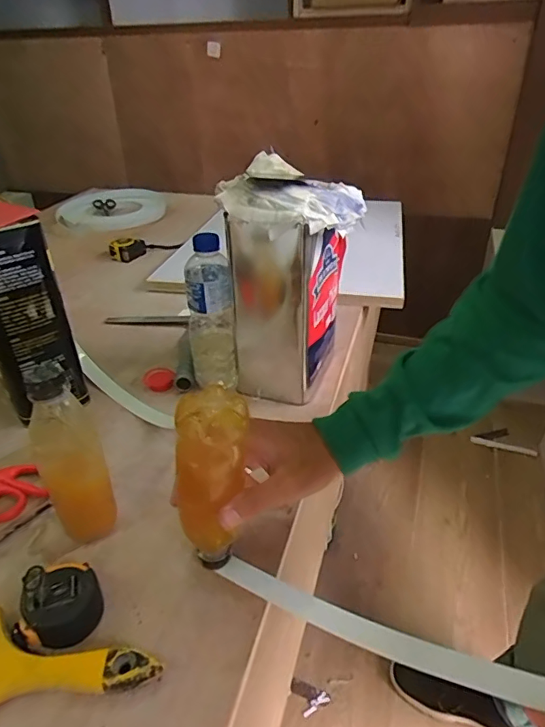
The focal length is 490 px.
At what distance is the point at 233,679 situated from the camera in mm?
357

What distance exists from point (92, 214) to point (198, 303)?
800 mm

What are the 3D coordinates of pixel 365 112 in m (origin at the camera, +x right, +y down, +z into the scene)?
(0.269, -0.724, 1.407)

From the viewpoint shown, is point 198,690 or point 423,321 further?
point 423,321

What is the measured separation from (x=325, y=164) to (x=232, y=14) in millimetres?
617

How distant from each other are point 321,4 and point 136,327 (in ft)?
3.893

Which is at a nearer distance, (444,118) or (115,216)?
(115,216)

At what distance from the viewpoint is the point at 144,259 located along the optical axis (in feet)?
3.369

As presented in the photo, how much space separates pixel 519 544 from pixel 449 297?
0.816m

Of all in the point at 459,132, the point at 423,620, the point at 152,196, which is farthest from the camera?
the point at 459,132

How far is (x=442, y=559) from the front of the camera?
3.708 feet

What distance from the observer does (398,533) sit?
1.188 m

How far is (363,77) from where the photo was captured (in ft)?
4.466

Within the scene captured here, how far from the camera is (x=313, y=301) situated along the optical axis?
57.2 cm

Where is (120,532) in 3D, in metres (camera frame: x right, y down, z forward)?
(-0.147, 0.163, 0.471)

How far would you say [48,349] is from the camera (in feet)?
1.866

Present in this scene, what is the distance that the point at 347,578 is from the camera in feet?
3.654

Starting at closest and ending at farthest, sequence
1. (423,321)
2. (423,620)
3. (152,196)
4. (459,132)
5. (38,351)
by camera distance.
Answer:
(38,351) → (423,620) → (152,196) → (459,132) → (423,321)

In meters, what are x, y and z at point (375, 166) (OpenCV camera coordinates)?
(0.313, -0.600, 1.483)

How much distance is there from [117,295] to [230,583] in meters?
0.626

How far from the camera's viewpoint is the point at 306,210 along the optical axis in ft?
1.636

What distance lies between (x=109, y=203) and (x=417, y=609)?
119.9 centimetres

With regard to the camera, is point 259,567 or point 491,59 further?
point 491,59
